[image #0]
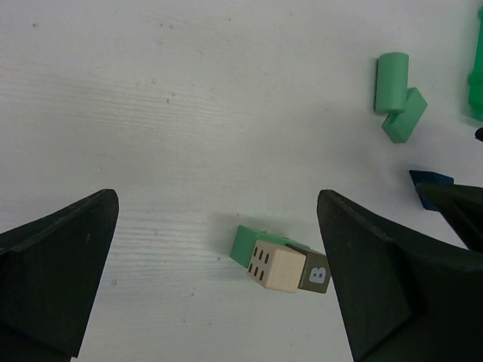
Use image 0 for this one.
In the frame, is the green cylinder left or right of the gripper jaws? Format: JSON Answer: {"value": "right"}
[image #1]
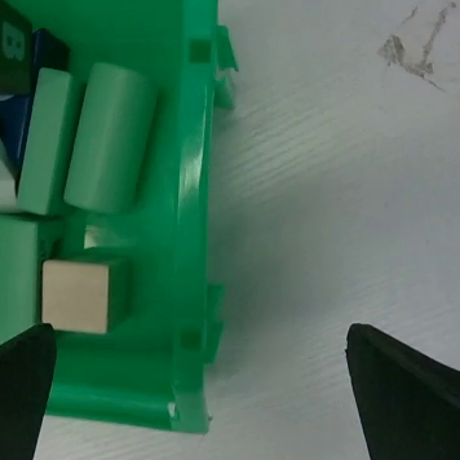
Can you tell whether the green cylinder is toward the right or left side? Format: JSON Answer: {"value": "left"}
